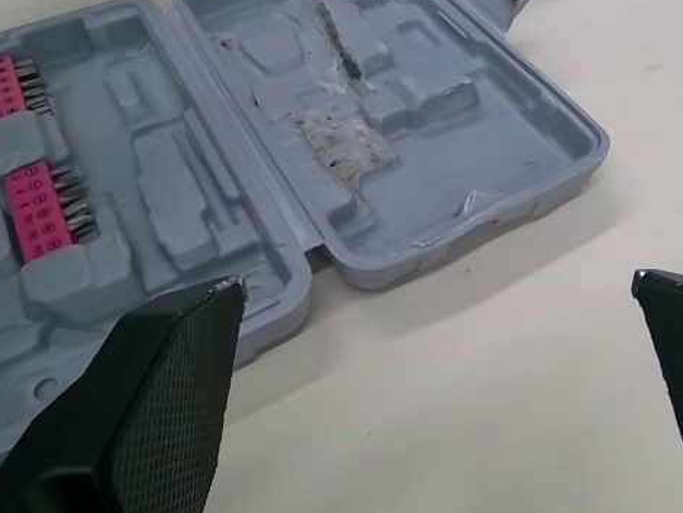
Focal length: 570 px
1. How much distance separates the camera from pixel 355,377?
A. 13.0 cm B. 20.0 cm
B
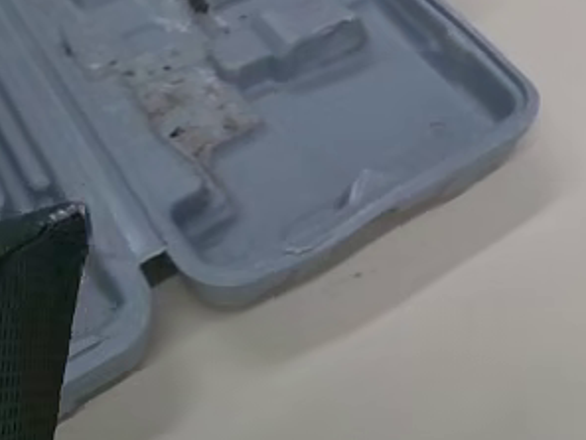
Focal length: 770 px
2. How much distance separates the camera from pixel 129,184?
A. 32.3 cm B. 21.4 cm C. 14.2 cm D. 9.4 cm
B
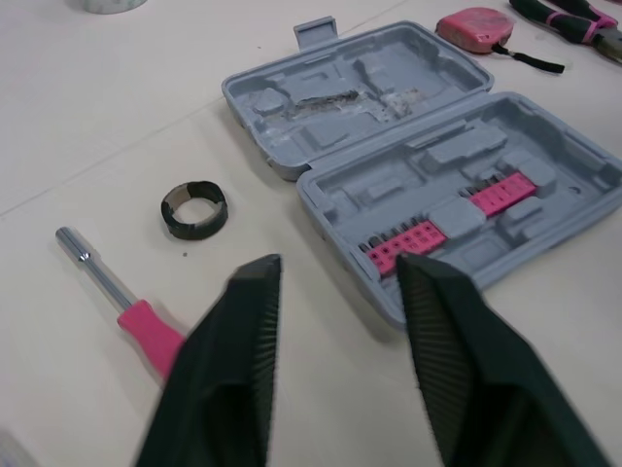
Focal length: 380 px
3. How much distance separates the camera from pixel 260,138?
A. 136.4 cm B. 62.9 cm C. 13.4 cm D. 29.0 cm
D
